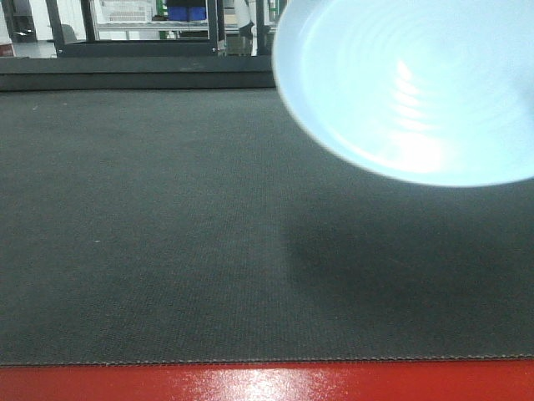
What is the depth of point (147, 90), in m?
1.04
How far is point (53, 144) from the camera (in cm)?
65.6
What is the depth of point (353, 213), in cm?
40.4
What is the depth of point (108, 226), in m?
0.39
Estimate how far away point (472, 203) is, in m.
0.42
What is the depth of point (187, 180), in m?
0.51
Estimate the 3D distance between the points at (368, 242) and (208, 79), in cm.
81.5
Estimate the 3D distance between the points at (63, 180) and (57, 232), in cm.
14.6
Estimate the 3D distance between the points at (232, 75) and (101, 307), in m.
0.86
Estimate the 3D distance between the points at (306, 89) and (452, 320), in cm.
17.8
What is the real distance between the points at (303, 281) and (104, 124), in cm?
59.3
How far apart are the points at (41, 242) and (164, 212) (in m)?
0.11
